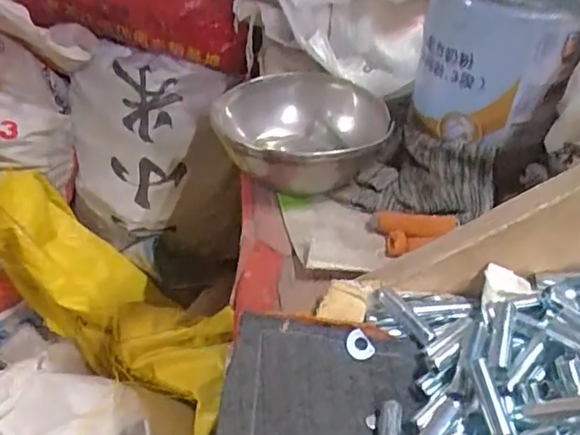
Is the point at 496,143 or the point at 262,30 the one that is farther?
the point at 262,30

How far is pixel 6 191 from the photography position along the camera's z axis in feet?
2.535

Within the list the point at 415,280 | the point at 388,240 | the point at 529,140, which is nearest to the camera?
the point at 415,280

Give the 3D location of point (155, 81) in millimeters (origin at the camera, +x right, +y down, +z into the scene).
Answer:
(-205, -208, 872)

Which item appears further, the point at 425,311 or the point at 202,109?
the point at 202,109

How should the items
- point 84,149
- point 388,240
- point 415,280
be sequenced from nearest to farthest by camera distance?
point 415,280, point 388,240, point 84,149

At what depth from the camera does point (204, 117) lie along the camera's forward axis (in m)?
0.920

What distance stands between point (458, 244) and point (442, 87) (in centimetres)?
19.1

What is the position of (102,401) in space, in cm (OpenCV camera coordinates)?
(-24.2, 23.8, 73.7)

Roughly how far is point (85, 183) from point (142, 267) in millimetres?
165

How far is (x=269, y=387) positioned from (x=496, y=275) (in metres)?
0.167

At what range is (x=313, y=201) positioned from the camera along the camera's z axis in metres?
0.503

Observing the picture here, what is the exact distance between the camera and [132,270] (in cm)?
93.0

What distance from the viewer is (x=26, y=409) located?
2.328 ft

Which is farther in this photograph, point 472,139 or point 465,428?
point 472,139

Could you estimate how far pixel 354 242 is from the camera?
0.454 m

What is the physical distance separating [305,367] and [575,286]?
0.612 ft

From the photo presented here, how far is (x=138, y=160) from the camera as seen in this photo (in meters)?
0.907

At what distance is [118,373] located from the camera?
30.16 inches

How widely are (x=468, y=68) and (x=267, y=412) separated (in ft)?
1.065

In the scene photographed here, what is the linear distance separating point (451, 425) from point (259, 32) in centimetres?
67.7

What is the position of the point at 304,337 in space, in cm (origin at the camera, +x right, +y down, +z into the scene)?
(0.9, 7.4, 35.5)

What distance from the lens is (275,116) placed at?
0.560 m
